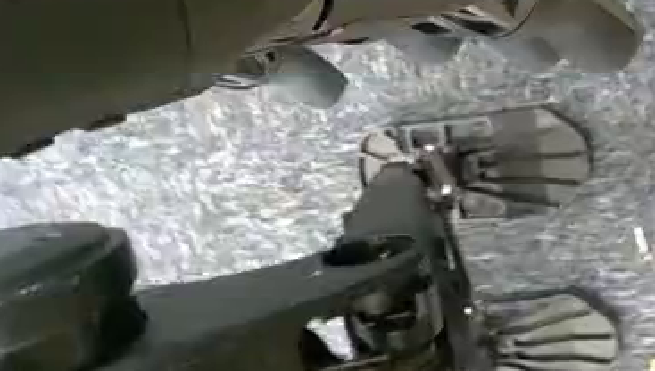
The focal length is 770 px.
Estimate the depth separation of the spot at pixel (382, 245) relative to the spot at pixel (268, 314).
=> 8.8 cm
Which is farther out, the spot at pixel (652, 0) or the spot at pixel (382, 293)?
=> the spot at pixel (652, 0)
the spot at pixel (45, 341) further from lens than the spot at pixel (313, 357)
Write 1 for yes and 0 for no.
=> 0
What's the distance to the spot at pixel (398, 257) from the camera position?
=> 35.3 cm
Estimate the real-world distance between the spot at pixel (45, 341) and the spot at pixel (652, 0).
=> 53.9 cm
